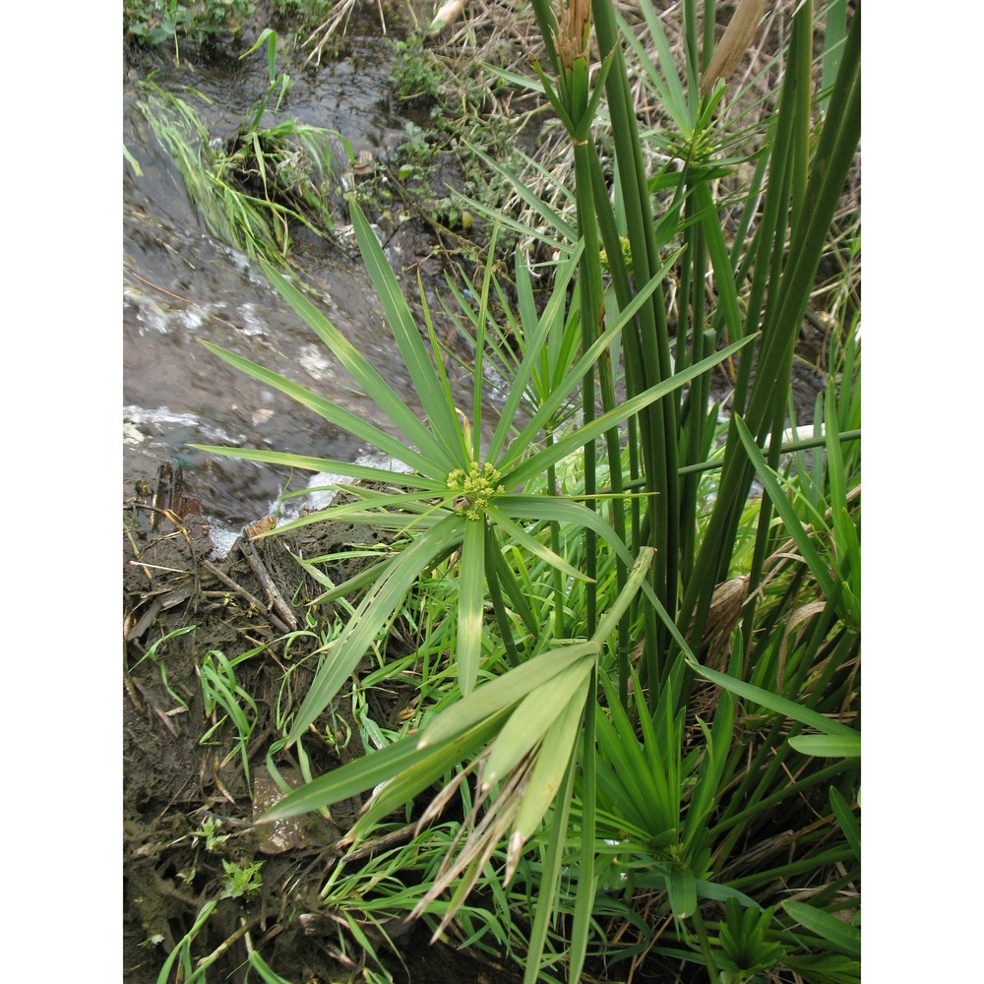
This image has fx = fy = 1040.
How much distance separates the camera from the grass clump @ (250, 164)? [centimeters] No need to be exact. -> 173
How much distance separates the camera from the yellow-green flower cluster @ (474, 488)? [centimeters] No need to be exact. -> 64
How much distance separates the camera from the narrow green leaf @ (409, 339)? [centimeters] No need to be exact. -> 65
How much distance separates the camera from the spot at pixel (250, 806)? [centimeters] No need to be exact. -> 92
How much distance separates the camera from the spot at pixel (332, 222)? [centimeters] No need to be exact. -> 178
